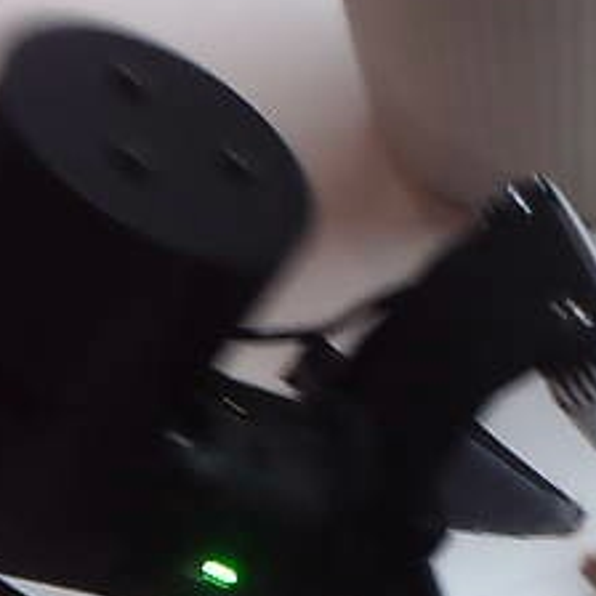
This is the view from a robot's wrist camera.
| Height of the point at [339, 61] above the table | 0.000 meters |
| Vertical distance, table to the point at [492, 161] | 0.041 meters |
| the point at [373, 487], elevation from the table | 0.149 meters |
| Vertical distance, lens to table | 0.380 meters |
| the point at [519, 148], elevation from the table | 0.051 meters |
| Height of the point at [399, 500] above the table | 0.145 meters |
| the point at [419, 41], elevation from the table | 0.098 meters |
